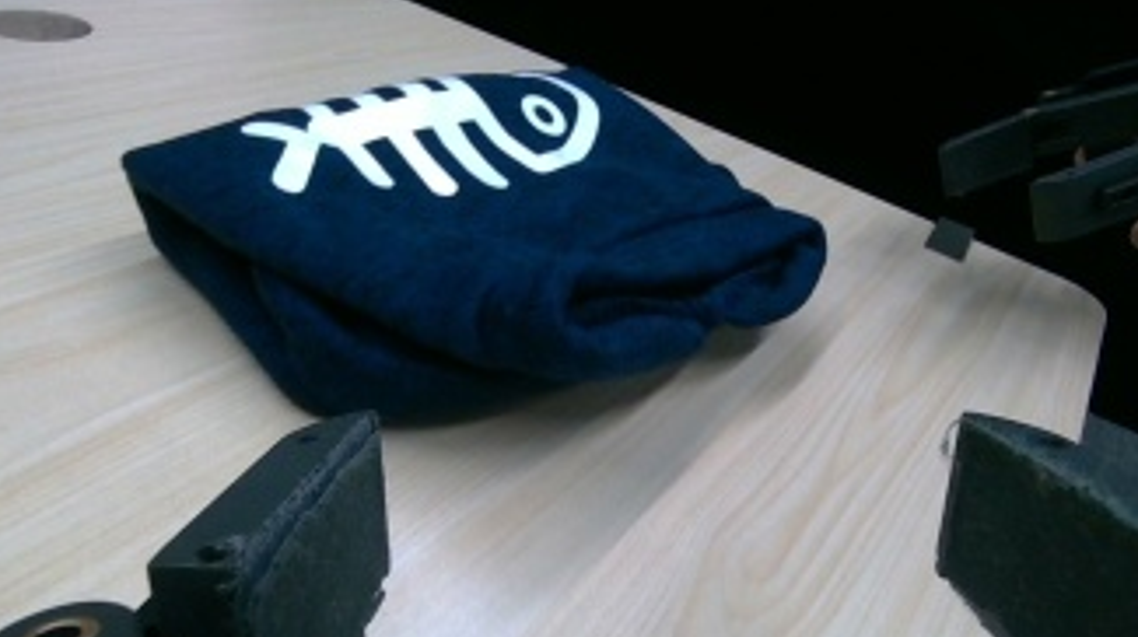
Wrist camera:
real length of the navy cloth:
7.6 in
